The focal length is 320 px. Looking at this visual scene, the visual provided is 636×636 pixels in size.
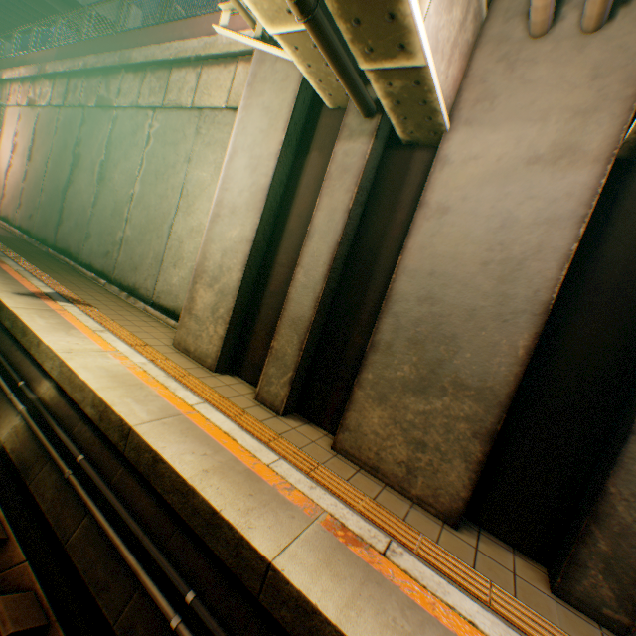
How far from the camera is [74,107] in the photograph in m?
10.7

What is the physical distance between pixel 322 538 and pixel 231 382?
3.04m

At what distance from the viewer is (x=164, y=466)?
10.00ft

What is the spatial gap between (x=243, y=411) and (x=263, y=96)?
4.97 m

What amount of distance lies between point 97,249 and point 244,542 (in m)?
9.70

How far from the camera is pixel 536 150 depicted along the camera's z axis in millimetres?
3248

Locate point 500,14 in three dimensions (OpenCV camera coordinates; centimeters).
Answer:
(200, -334, 349)

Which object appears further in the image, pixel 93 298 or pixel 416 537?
pixel 93 298

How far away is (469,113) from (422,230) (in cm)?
136

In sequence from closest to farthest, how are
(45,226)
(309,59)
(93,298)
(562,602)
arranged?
(562,602)
(309,59)
(93,298)
(45,226)

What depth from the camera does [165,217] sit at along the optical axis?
7730 millimetres

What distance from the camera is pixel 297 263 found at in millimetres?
4648

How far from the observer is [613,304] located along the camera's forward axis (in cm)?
314

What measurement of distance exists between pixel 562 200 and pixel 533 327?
1.27 metres

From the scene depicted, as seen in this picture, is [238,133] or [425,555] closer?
[425,555]

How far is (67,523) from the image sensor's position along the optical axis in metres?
3.30

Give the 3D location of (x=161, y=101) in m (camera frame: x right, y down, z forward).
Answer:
(-3.95, -5.46, 8.03)

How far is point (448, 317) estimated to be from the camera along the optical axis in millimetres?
3576

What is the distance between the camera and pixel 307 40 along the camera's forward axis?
3660 mm

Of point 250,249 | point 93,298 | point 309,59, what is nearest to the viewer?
point 309,59

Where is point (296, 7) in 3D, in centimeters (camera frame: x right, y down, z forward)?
(-19, -272, 278)

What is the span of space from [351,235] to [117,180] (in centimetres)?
804

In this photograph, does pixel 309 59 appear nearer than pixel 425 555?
No
